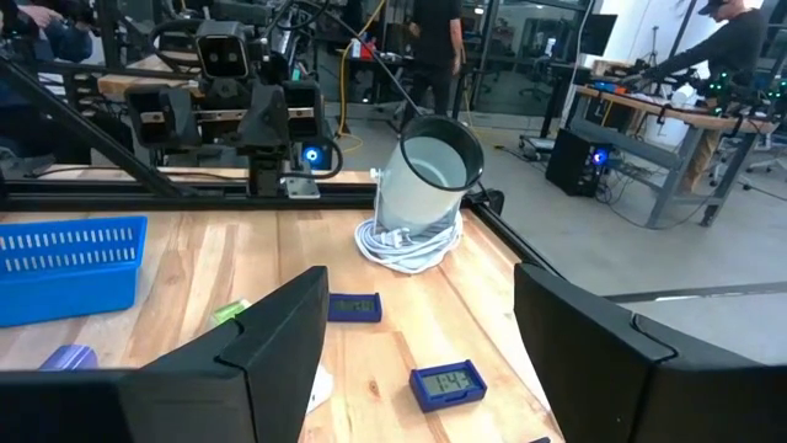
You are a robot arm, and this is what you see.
- The distance from the gripper fingertips to the purple block is what? Tell me briefly.
- Approximately 13.6 inches.
